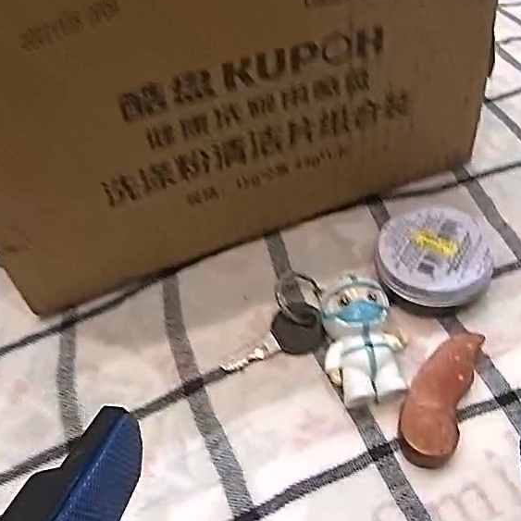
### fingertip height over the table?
7.1 centimetres.

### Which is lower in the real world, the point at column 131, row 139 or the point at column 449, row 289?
The point at column 449, row 289.

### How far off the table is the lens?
19.3 centimetres.

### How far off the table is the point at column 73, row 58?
11.4 centimetres.

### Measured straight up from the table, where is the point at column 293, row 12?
10.9 centimetres.

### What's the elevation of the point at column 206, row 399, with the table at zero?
0.0 centimetres.

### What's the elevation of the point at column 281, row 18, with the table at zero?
10.7 centimetres.

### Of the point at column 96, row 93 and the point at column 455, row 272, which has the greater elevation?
The point at column 96, row 93.

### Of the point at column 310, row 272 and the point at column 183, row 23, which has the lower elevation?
The point at column 310, row 272.

